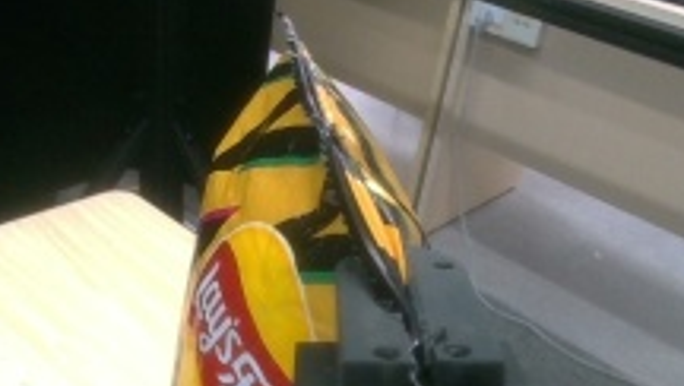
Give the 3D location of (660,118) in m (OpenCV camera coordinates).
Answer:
(0.645, -0.148, 1.421)

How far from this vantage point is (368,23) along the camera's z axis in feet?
5.87

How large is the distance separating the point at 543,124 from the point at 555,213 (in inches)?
26.17

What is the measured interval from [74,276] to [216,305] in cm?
45.0

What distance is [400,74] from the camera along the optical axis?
5.824 feet

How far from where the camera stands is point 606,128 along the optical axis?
1497 mm

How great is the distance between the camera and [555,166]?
1604 mm

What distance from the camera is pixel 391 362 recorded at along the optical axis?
79 millimetres

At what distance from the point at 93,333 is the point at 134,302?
4.6 centimetres

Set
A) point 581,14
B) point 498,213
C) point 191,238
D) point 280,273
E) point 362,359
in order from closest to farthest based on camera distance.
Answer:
point 362,359, point 280,273, point 191,238, point 581,14, point 498,213

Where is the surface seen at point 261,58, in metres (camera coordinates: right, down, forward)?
(-0.165, -0.272, 1.436)

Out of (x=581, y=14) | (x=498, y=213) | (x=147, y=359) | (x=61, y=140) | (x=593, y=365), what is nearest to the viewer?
(x=147, y=359)

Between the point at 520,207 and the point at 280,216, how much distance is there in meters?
2.13

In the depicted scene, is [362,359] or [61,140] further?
[61,140]

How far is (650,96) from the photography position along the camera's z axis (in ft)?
4.66

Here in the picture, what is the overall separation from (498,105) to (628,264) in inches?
27.60

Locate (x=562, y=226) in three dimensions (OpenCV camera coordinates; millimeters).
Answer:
(674, 105, 2120)

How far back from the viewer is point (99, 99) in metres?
1.43

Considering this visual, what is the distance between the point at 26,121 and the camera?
130.9cm

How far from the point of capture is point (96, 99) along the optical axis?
4.679ft

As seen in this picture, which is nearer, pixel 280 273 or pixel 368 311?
pixel 368 311

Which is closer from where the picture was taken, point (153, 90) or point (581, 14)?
point (581, 14)

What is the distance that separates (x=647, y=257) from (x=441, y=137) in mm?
777
